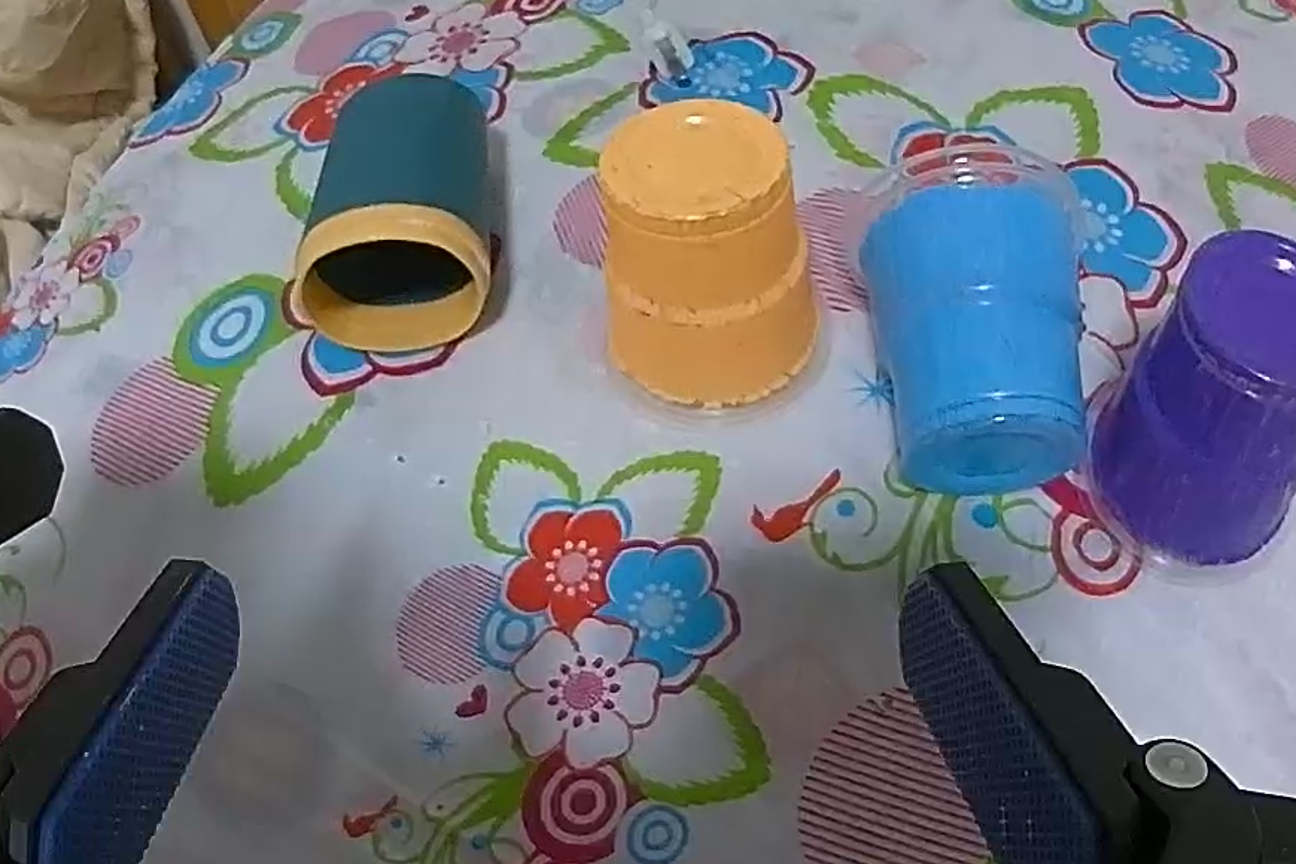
Starting your eye at the blue cup at (985, 338) in the image and moving it to the purple cup at (1222, 407), does your gaze move right or left? -> right
From the camera's view, the blue cup at (985, 338) is not on which side of the orange cup at (706, 258): left or right? -> left
From the camera's view, is the claim 'the orange cup at (706, 258) is not right of the purple cup at (1222, 407)' mistaken? -> no
Ranked by vertical place in the image, with rank 1 nearest the top edge, which of the orange cup at (706, 258) or the purple cup at (1222, 407) has the lower-numbered rank? -> the orange cup
